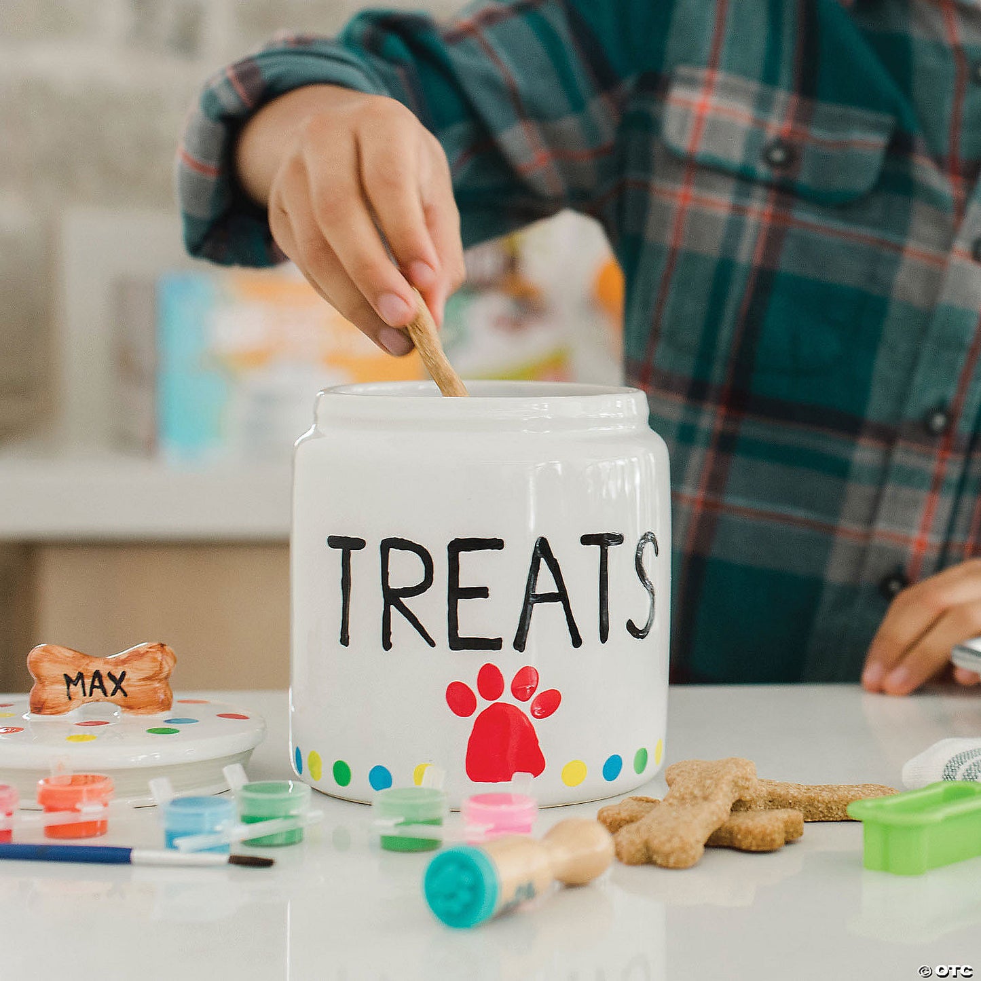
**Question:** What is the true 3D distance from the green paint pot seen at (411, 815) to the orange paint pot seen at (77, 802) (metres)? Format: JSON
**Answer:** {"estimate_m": 0.120}

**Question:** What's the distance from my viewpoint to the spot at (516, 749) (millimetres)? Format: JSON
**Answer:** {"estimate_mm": 693}

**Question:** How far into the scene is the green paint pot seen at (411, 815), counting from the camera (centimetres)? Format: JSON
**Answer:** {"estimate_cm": 65.8}

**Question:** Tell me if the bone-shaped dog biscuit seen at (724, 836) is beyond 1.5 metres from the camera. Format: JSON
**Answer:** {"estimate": false}

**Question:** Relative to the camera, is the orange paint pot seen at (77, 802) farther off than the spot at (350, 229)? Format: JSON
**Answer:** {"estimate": false}

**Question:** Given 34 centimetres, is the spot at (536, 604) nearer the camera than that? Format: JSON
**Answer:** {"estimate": false}

